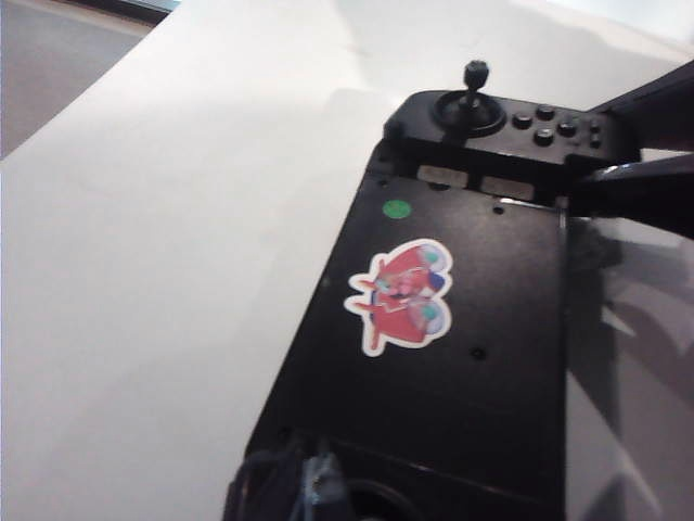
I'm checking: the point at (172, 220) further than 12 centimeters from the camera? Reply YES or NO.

YES

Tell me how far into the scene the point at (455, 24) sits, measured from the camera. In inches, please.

Its depth is about 14.0 inches.

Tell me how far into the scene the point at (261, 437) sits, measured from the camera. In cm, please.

12.6 centimeters from the camera.

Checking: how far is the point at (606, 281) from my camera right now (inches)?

Somewhere near 8.6 inches.

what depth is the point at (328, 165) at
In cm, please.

Somewhere near 23.9 centimeters.

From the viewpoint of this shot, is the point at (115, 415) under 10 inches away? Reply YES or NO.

YES

